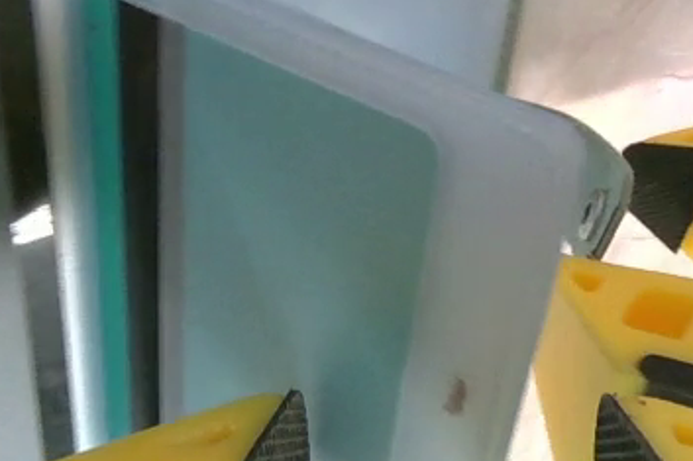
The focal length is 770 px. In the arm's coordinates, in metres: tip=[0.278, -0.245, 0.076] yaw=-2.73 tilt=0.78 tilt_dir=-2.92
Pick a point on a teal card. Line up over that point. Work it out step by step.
Teal card: pixel (301, 259)
Spot straight below the gripper: (452, 435)
Offset right in the image ≈ -0.005 m
Offset up in the image ≈ 0.019 m
Image right, in the arm's axes = (cos(yaw), sin(yaw)) = (cos(-2.73), sin(-2.73)) = (-0.916, -0.400)
Image up, in the arm's axes = (-sin(yaw), cos(yaw)) = (0.400, -0.916)
Move = offset right * image right + offset up * image up = -0.005 * (-0.916, -0.400) + 0.019 * (0.400, -0.916) = (0.012, -0.015) m
Target = tip + move = (0.278, -0.245) + (0.012, -0.015) = (0.290, -0.260) m
Length of the move = sqrt(0.012^2 + (-0.015)^2) = 0.019 m
Lined up already (within 0.02 m)? 0.019 < 0.02, so yes
